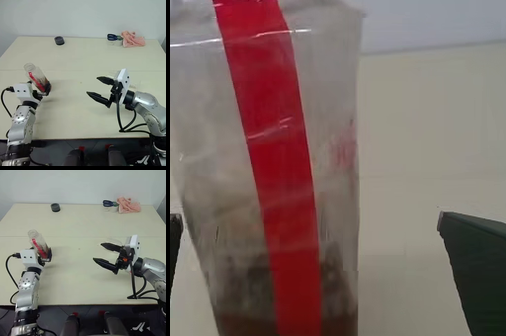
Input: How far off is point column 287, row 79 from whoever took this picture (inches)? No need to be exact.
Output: Somewhere near 3 inches.
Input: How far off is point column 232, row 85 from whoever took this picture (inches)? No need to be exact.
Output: Somewhere near 3 inches.
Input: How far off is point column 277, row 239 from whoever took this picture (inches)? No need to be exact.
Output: Somewhere near 4 inches.
